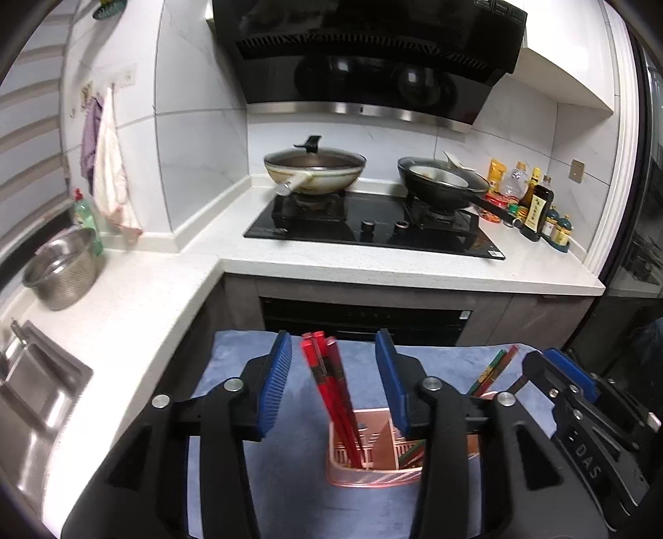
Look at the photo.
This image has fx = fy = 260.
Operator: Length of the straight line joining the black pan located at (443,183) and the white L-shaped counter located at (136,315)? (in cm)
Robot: 81.3 centimeters.
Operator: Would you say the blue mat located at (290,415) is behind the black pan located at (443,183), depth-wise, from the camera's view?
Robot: No.
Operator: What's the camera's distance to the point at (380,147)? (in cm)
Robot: 93.9 centimeters.
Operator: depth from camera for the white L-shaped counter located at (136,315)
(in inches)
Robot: 15.2 inches.
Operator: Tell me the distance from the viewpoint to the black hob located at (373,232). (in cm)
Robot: 70.3 centimeters.
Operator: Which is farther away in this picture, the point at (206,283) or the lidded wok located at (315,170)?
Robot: The lidded wok located at (315,170).
